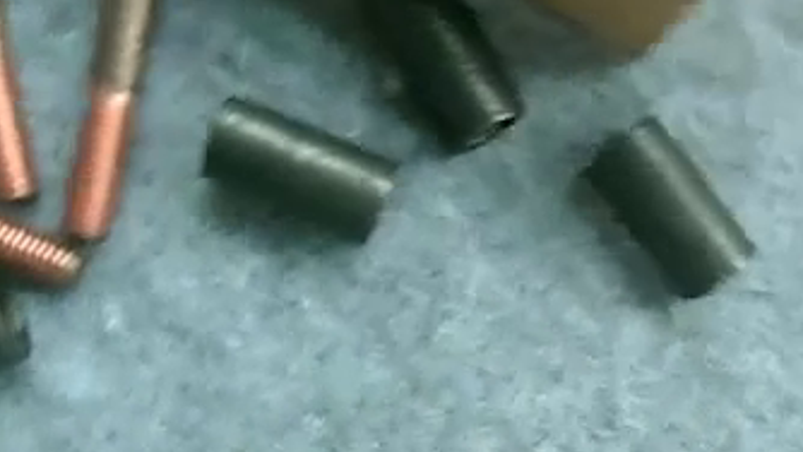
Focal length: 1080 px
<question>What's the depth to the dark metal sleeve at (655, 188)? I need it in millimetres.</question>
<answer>Close to 212 mm.</answer>
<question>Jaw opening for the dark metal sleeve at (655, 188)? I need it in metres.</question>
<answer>Best guess: 0.017 m.</answer>
